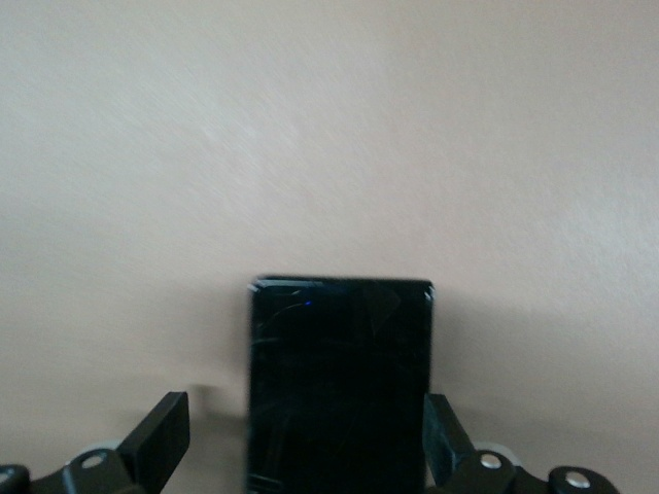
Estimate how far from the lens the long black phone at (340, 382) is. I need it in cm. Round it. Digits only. 15
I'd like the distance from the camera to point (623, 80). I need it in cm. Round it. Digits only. 17
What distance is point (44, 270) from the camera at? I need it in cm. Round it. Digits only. 16
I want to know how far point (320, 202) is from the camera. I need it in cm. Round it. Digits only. 16
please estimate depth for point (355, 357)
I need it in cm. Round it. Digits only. 15
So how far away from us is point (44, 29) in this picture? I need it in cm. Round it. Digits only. 15
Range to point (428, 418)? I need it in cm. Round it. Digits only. 14
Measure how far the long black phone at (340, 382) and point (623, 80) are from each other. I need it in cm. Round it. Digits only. 17
